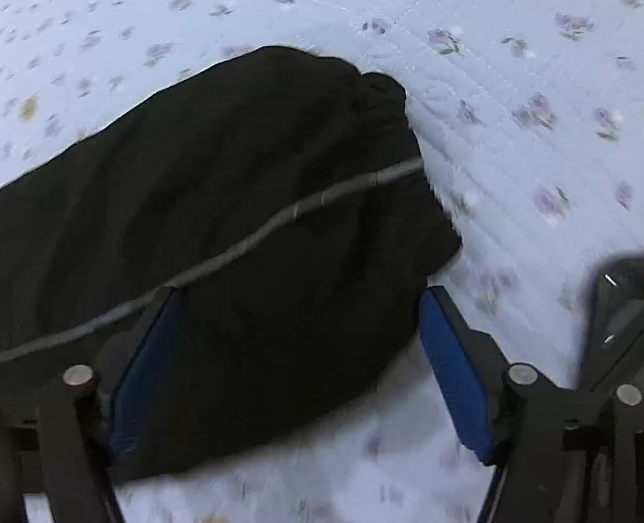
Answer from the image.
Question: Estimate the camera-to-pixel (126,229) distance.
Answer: 0.139 m

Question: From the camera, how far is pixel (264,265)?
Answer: 0.127 m

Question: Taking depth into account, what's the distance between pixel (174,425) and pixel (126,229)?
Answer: 0.077 m

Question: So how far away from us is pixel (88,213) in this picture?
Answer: 0.147 m

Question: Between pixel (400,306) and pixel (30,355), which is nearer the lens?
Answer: pixel (400,306)

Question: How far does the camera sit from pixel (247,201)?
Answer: 0.130 m

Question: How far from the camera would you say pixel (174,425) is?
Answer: 0.133 m

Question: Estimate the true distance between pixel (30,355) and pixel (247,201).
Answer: 0.134 m

